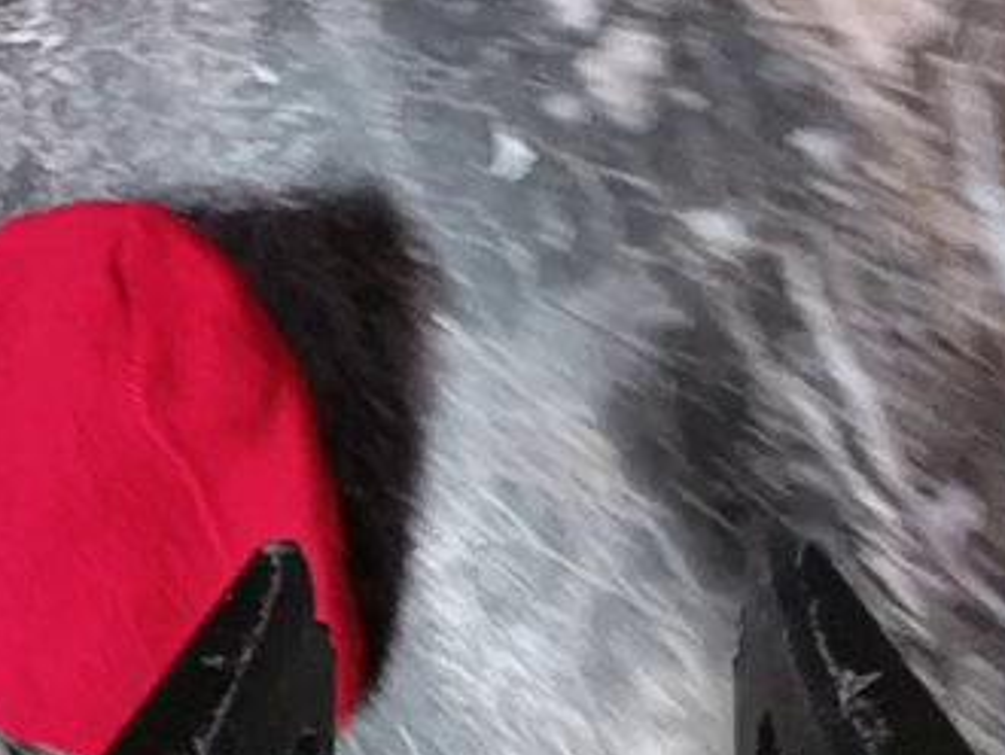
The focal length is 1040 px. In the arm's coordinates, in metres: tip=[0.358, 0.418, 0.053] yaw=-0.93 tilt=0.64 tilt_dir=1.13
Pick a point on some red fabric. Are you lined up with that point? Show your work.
Red fabric: at (22, 439)
Where the gripper would land, going straight down: (650, 489)
Offset right in the picture ≈ -0.087 m
Offset up in the picture ≈ -0.001 m
Picture right, in the arm's axes = (cos(yaw), sin(yaw)) = (cos(-0.93), sin(-0.93)) = (0.598, -0.802)
Picture up, in the arm's axes = (-sin(yaw), cos(yaw)) = (0.802, 0.598)
Move = offset right × picture right + offset up × picture up = -0.087 × (0.598, -0.802) + (-0.001) × (0.802, 0.598) = (-0.053, 0.069) m
Goal = tip + move = (0.358, 0.418) + (-0.053, 0.069) = (0.305, 0.487) m
Distance to move = √((-0.053)² + 0.069²) = 0.087 m
Lined up (within 0.02 m)? 0.087 ≥ 0.02, so no
